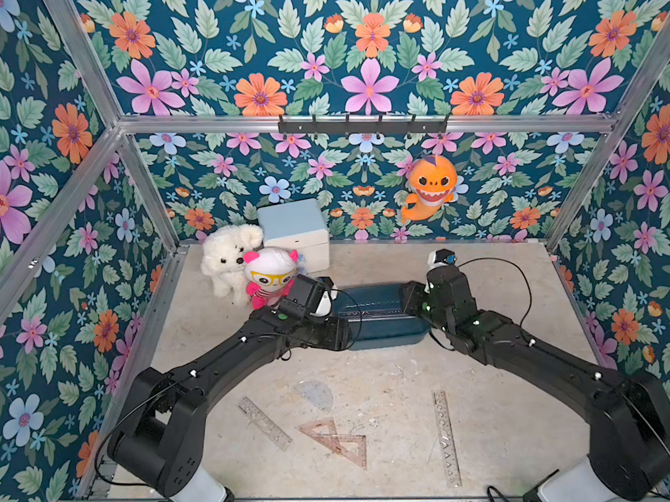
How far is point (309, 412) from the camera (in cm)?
89.6
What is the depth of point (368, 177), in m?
1.098
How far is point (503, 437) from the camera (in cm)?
86.2
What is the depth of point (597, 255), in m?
1.055
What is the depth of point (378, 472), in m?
0.819
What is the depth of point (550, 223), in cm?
121.9
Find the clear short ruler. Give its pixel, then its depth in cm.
(280, 438), 86.0 cm
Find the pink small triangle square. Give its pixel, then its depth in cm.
(354, 448), 84.7 cm
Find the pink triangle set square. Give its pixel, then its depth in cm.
(331, 439), 85.7 cm
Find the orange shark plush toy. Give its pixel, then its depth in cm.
(433, 178), 98.3 cm
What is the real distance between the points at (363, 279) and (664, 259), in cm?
69.6
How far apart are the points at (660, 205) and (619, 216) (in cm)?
12.1
